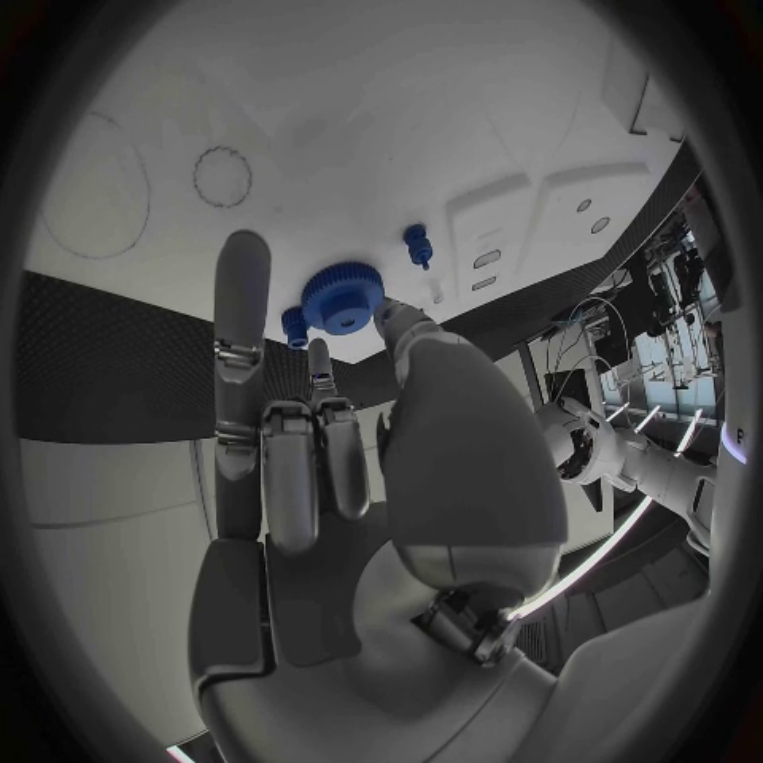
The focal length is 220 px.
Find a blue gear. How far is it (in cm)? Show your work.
Pixel: (342, 298)
Edges: (343, 263), (343, 334)
Size in pixels = 334 - 263 = 71 px
Physical size ≈ 4.4 cm
Distance = focal length * physical size / size in pixels = 220 * 4.4 / 71 = 13.6 cm
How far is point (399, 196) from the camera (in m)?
0.092
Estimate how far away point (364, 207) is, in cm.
9.4
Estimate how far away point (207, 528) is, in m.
0.881
